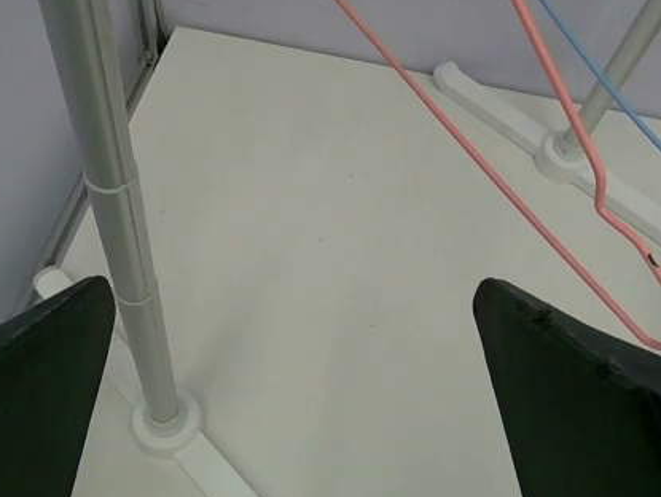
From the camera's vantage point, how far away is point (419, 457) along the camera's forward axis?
1.813 ft

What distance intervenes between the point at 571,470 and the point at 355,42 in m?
0.737

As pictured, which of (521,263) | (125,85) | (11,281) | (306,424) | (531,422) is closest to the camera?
(531,422)

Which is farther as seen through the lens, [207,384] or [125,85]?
[125,85]

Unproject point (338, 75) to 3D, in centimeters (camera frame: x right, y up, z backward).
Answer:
(1.0, 22.1, -78.3)

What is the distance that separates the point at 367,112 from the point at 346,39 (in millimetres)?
105

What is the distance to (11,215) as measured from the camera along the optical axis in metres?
0.578

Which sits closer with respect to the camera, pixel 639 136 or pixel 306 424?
pixel 306 424

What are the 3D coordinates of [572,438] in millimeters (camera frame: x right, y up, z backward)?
(39, -31, -104)

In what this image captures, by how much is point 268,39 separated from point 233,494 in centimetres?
55.6

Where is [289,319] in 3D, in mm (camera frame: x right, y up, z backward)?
(-41, -68, -607)

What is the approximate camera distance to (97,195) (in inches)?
9.71

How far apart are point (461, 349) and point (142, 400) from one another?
298 millimetres

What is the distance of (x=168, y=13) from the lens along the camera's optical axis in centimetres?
78.6

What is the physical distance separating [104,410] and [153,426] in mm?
66

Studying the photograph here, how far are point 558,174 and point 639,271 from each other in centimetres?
13.7

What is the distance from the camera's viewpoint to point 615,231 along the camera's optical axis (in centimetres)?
69.7

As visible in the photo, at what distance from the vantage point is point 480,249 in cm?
67.0

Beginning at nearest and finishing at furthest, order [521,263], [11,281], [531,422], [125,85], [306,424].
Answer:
[531,422], [306,424], [11,281], [521,263], [125,85]

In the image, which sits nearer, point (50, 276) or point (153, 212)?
point (50, 276)

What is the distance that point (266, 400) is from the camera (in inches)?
22.26

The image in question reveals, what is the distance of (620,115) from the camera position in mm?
792

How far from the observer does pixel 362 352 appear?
597 mm
